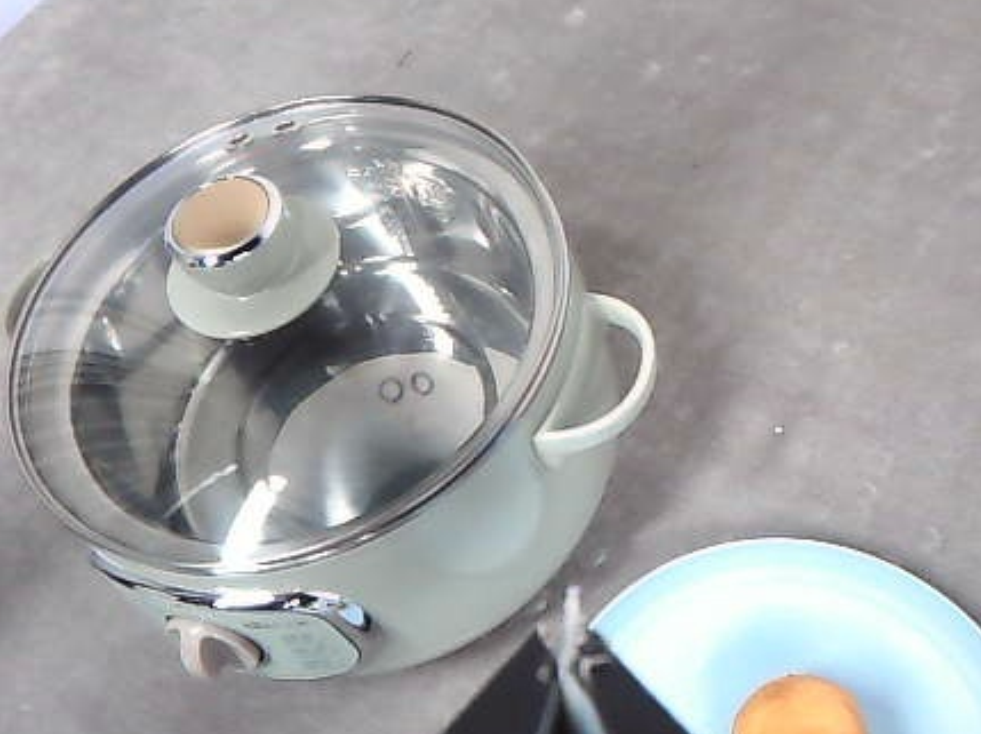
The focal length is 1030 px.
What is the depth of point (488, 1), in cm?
72.2
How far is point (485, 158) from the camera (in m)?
0.450
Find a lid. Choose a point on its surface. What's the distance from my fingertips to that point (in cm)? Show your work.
Where the fingertips would meet: pixel (563, 652), depth ≈ 13.4 cm
Lid: pixel (284, 257), depth ≈ 38.7 cm
Forward = object depth - fingertip depth = 38.7 - 13.4 = 25.3 cm
Right of the fingertips ≈ -10.5 cm
Down from the fingertips ≈ -10.0 cm
Straight-line distance = √(forward² + right² + down²) = √(25.3² + (-10.5)² + (-10.0)²) = 29.2 cm
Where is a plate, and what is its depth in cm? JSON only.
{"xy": [737, 616], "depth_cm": 46.1}
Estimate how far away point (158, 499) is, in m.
0.461
